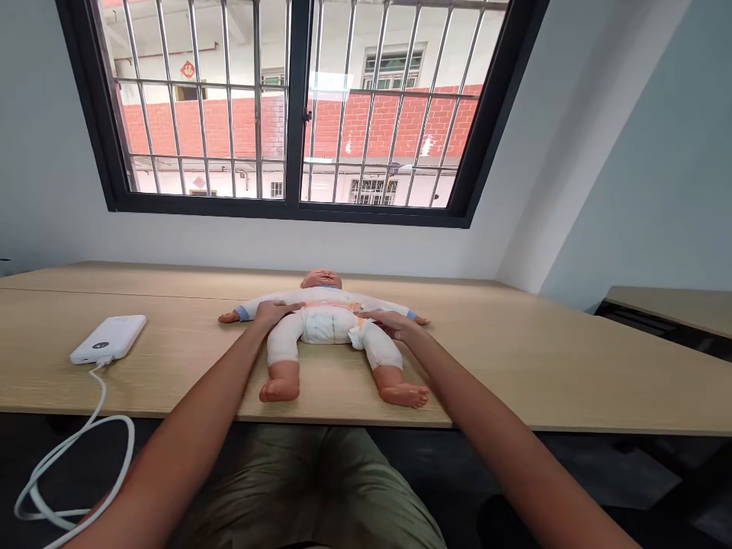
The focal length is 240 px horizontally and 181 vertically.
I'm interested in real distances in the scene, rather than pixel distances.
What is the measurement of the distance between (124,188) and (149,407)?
1.033 metres

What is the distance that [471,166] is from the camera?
39.61 inches

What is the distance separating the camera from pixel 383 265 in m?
1.627

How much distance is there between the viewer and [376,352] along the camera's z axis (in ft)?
1.321

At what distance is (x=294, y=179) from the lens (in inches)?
34.14

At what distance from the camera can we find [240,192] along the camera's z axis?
167.84 inches

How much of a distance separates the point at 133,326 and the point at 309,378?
0.367m

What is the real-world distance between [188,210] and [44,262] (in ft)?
2.661

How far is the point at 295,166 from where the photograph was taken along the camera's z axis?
0.846 metres

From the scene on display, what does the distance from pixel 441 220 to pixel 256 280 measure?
0.794 m

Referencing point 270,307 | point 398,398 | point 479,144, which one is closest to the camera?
point 398,398

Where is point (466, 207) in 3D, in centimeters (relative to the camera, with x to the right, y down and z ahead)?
(38.0, -34.8, 105.5)

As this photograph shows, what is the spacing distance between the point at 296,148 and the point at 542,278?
43.05 inches

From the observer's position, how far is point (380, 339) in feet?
1.409

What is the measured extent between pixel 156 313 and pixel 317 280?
15.81 inches

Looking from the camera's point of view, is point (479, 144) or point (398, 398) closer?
point (398, 398)

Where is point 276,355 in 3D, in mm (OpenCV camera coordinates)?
(-136, 165, 349)

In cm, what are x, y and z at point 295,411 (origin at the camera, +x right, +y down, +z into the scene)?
(-9.2, 23.5, 30.1)

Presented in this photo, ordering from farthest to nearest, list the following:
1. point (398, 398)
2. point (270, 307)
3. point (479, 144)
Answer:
point (479, 144) → point (270, 307) → point (398, 398)

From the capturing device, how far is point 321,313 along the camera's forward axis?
0.459 metres

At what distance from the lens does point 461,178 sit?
1.027 m
